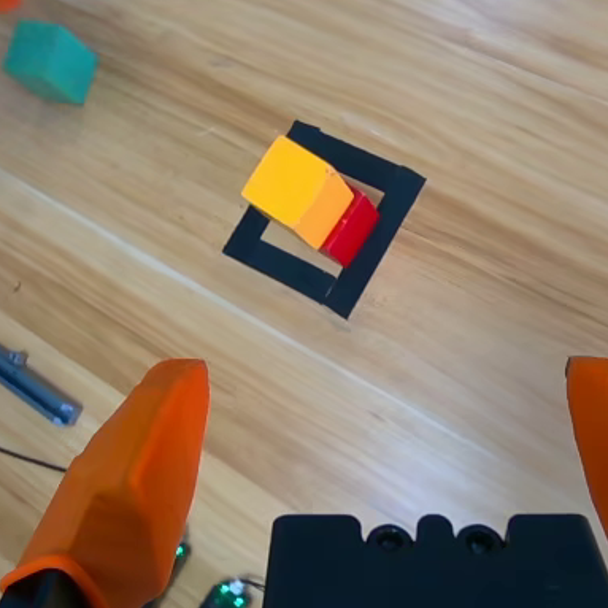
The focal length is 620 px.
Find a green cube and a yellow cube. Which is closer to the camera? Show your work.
Green cube: at (51, 62), depth ≈ 43.2 cm
Yellow cube: at (294, 188), depth ≈ 32.4 cm
Compare the depths: 32.4 < 43.2
Closer to the camera: yellow cube
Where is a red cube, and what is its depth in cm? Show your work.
Pixel: (357, 221)
Edges: (337, 259), (367, 198)
Apparent size = √((367 − 337)² + (259 − 198)²) = 68 px
Physical size ≈ 4.1 cm
Distance from the camera = focal length × physical size / apparent size = 620 × 4.1 / 68 = 37.4 cm
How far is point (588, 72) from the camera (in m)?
0.375
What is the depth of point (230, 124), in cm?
43.3
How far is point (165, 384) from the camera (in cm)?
12.5
